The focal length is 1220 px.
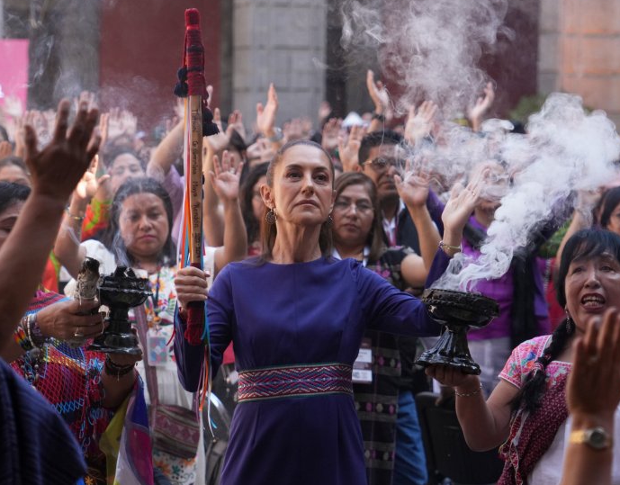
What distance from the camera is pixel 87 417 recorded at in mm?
3438

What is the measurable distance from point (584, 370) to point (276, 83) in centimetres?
1379

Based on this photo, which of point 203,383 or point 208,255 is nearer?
point 203,383

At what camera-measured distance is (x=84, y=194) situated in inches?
236

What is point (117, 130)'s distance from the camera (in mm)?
9687

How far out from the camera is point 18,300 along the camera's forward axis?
7.68 feet

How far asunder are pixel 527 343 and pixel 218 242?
2765mm

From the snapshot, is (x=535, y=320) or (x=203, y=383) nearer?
(x=203, y=383)

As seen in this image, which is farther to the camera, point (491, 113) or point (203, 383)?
point (491, 113)

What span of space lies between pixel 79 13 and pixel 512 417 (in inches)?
655

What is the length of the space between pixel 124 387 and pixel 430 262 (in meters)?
1.70

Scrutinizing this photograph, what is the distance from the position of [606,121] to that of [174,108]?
8940 millimetres

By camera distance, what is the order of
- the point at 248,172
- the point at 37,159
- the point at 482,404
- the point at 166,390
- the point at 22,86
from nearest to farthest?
1. the point at 37,159
2. the point at 482,404
3. the point at 166,390
4. the point at 248,172
5. the point at 22,86

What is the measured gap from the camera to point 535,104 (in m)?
15.7

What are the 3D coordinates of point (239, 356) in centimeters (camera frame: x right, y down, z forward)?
(-22, 36, 380)

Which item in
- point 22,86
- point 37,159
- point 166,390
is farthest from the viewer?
point 22,86

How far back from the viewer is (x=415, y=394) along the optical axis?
6.03 m

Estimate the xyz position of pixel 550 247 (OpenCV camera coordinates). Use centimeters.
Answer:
(126, 3, 640)

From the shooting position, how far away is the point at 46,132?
32.5 ft

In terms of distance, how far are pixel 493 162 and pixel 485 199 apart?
108 cm

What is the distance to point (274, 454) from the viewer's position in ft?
12.0

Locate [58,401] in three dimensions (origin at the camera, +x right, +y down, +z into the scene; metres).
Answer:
(-0.69, 0.44, 3.35)

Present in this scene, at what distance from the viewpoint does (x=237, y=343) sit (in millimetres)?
3818
